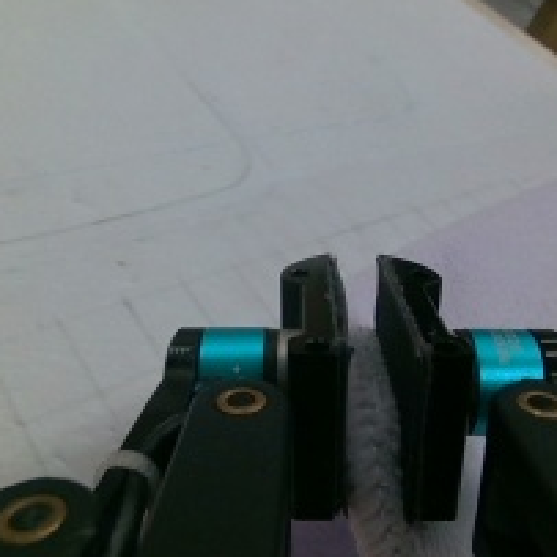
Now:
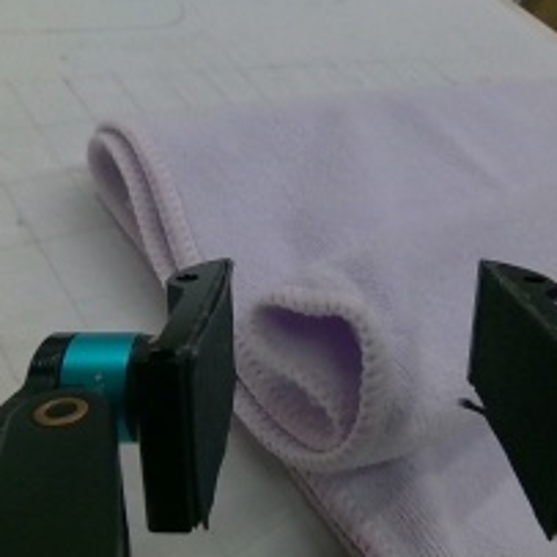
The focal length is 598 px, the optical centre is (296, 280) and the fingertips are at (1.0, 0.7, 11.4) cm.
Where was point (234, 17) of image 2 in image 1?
[304, 157]
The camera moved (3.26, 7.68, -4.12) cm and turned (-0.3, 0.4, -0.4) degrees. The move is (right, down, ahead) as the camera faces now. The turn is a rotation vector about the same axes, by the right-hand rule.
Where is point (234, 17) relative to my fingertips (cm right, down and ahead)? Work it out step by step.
In image 1: (304, 157)
Lens distortion: small
Corrected for the turn = (304, 157) rotated by (0.3, -0.4, 0.4) degrees = (301, 154)
Disparity in y = 154 - 17 = 137 px
Pixels from centre = 154 - 280 = -126 px
Depth = (focal length · move down - pixels from centre · move ahead) / disparity = (598 · 7.68 - (-126) · (-4.12)) / 137 = (4592.64 - 519.12) / 137 = 4073.52 / 137 = 29.7 cm
Right of the camera = (x - centre x) · depth / focal length = (234 - 296) · 29.7 / 598 = -3.1 cm
Down from the camera = (y - centre y) · depth / focal length = (17 - 280) · 29.7 / 598 = -13.1 cm
Offset = (right, down, depth) - fingertips = (-3.1, -13.1, 29.7) - (1.0, 0.7, 11.4) = (-4.1, -13.8, 18.3) cm
Between the fingers? no
